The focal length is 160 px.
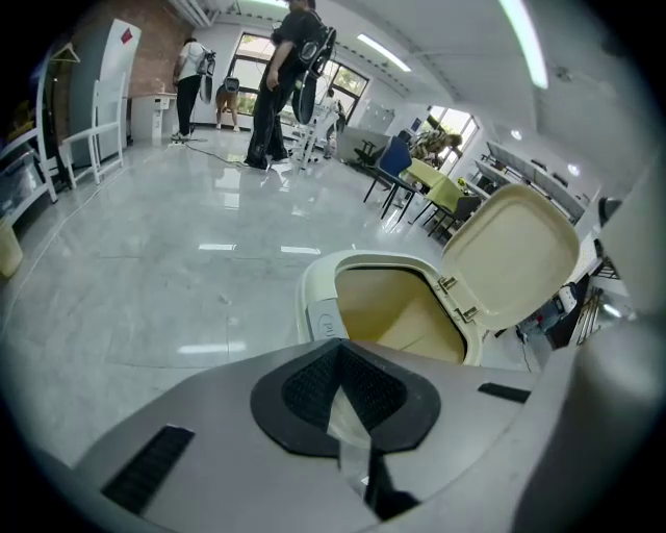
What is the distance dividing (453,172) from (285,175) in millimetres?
7573

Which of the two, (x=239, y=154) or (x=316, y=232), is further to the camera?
(x=239, y=154)

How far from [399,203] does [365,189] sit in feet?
2.069

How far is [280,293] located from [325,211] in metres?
0.830

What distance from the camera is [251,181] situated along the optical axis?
3.644 ft

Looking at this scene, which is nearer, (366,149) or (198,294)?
(198,294)

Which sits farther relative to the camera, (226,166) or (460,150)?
(460,150)

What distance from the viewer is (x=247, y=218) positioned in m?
0.793

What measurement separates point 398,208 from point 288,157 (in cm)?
187.1

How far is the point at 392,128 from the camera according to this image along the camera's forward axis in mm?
3700

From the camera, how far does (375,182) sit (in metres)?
1.696

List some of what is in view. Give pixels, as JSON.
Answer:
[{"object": "lid", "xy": [520, 256]}]

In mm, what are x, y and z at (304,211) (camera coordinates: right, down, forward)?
(-235, -380, 1084)

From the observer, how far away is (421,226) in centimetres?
225.4

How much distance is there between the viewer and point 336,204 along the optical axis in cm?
141.3

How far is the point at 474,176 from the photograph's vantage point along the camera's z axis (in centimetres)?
474.2

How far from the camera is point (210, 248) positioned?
0.571 meters

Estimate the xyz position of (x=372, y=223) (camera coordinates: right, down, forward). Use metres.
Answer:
(0.326, -0.389, 1.430)
